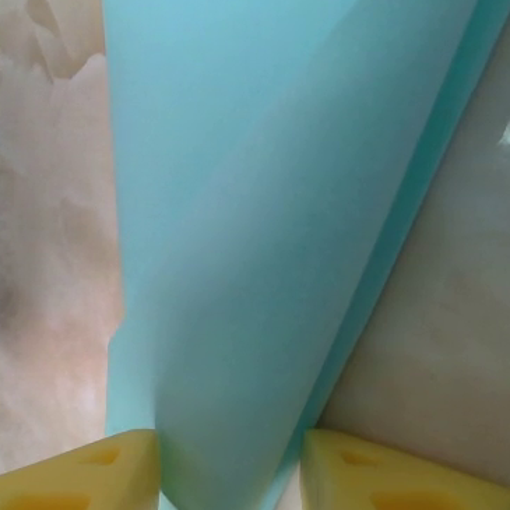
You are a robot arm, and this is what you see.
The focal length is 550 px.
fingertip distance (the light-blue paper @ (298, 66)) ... 64 mm
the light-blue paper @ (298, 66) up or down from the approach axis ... up
